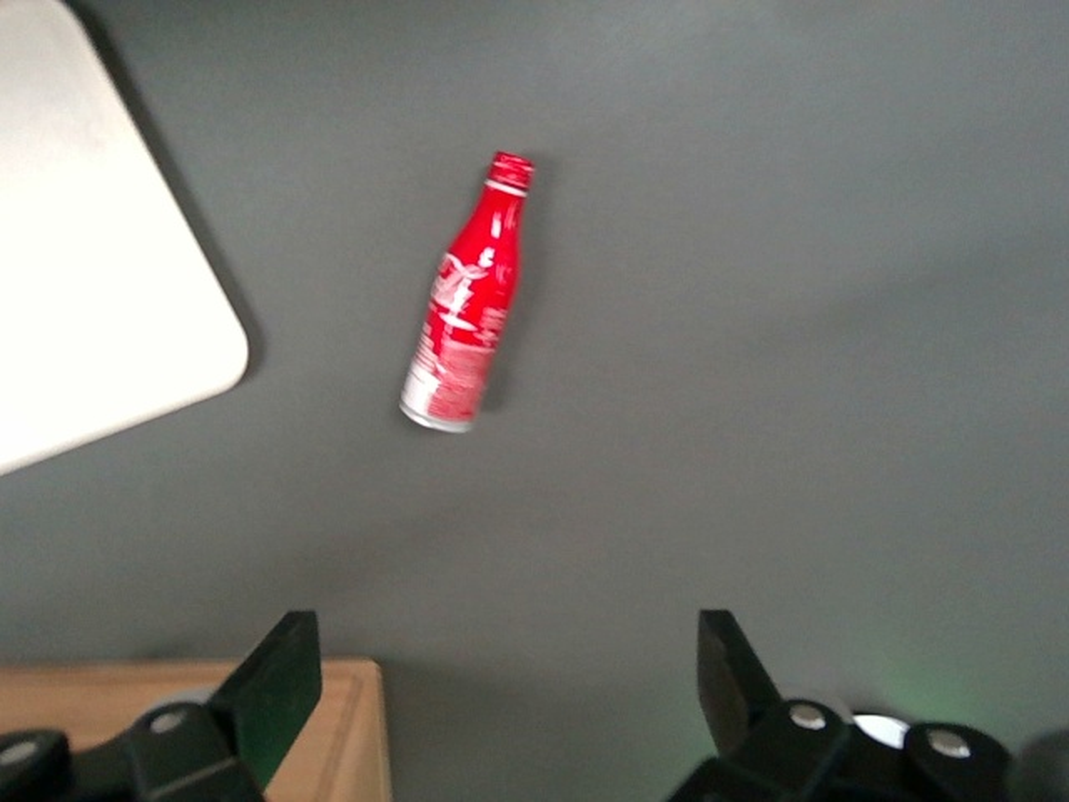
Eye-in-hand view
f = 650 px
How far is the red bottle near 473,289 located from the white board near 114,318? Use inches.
About 9.9 inches.
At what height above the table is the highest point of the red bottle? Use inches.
It reaches 1.7 inches.
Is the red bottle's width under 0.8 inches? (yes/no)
no
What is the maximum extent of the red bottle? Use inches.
Best guess, 7.5 inches.
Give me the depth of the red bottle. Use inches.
I'd estimate 16.6 inches.
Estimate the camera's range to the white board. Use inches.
17.4 inches.
